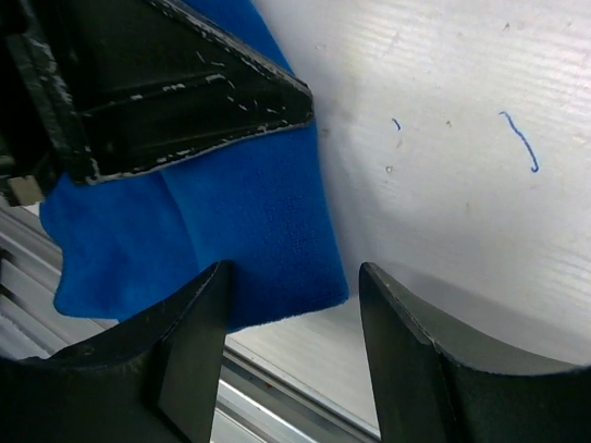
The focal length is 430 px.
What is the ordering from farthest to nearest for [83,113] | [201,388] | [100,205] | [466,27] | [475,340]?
1. [100,205]
2. [466,27]
3. [83,113]
4. [201,388]
5. [475,340]

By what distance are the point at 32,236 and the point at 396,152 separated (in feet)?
0.86

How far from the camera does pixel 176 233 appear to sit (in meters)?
0.20

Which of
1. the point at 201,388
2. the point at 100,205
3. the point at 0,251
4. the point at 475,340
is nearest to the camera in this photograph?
the point at 475,340

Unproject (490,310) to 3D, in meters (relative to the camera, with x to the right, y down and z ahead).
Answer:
(0.073, 0.033, 0.159)

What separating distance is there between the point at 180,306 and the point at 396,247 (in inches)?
3.92

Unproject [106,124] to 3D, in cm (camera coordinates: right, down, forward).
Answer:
(-6.1, -3.1, 13.9)

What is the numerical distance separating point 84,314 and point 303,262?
0.472ft

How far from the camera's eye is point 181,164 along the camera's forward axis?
6.45 inches

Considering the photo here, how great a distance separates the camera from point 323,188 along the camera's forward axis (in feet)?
0.56

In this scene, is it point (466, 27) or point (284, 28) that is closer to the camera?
point (466, 27)

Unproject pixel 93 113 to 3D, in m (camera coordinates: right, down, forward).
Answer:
(-0.063, -0.033, 0.132)

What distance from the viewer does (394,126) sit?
0.549 ft

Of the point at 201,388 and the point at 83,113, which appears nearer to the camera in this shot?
the point at 201,388

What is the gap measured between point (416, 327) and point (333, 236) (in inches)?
3.23

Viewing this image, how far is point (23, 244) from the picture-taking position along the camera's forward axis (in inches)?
12.04

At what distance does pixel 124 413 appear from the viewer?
0.06m

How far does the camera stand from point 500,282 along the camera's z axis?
0.16 metres

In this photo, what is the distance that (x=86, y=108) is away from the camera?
0.13 meters

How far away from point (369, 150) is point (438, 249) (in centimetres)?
4.8

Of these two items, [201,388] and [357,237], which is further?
[357,237]

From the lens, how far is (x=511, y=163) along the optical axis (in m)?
0.15

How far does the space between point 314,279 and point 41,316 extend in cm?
24.1
